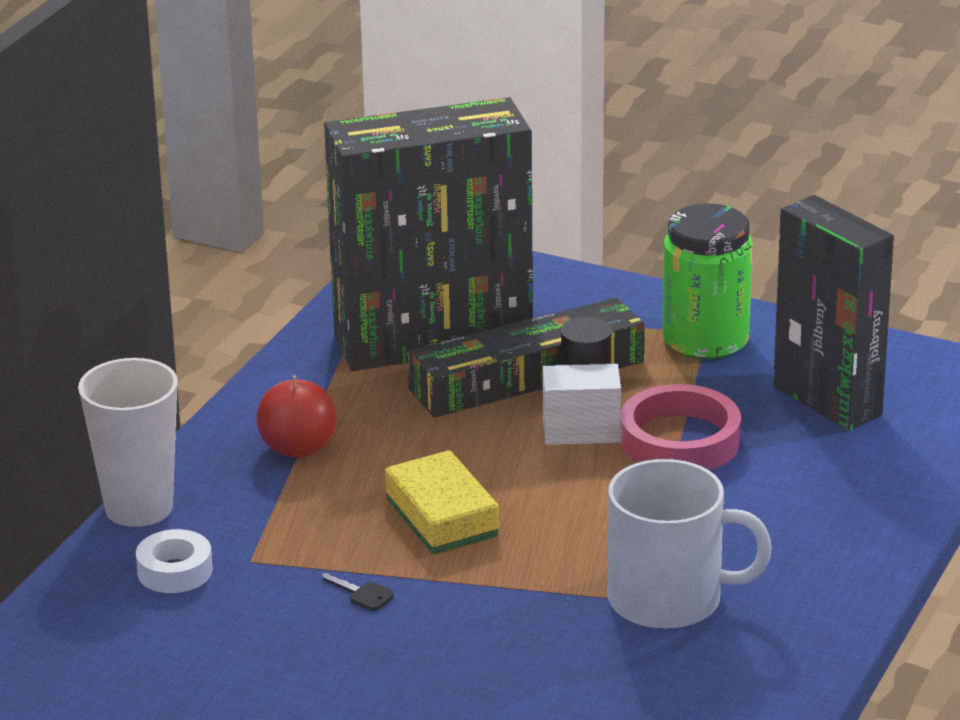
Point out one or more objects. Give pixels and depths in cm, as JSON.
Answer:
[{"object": "cup", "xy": [132, 437], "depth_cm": 229.0}, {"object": "sponge", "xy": [442, 502], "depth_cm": 231.0}]

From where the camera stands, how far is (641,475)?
2.24m

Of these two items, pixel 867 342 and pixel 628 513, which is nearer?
pixel 628 513

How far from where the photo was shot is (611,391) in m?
2.41

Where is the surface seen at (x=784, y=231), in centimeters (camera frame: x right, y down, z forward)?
(24.5, -10.3, 242.2)

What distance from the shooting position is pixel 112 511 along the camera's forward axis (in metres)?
2.34

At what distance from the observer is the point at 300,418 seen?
2386 millimetres

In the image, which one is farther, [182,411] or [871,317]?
[182,411]

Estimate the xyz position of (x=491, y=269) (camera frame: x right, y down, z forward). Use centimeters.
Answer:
(1.0, -7.6, 251.9)

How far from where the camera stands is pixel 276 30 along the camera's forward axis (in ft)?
16.85

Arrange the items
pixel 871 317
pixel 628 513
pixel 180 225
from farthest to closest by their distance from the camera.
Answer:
pixel 180 225 → pixel 871 317 → pixel 628 513

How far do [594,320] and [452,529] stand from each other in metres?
0.26

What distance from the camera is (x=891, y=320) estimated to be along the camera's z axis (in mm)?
4276

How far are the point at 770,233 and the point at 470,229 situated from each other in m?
2.05

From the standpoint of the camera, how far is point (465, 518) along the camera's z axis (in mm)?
2299

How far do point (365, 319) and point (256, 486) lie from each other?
0.653ft

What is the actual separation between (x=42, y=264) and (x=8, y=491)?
8.28 inches

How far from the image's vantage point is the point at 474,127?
246.7 cm
